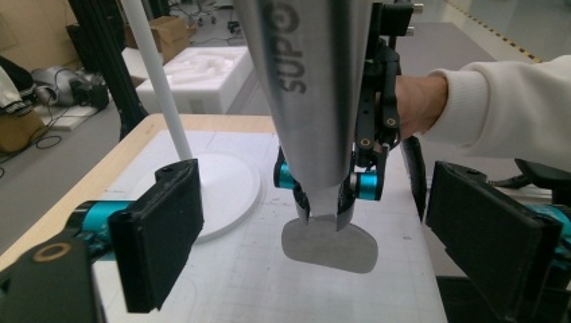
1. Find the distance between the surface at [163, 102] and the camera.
Around 1.2 feet.
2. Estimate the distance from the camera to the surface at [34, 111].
Around 6.0 feet.
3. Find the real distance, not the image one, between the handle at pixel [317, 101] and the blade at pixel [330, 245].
Around 0.7 feet.
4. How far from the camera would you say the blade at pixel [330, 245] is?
Around 0.8 feet.
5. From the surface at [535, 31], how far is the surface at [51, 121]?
Around 12.7 feet.
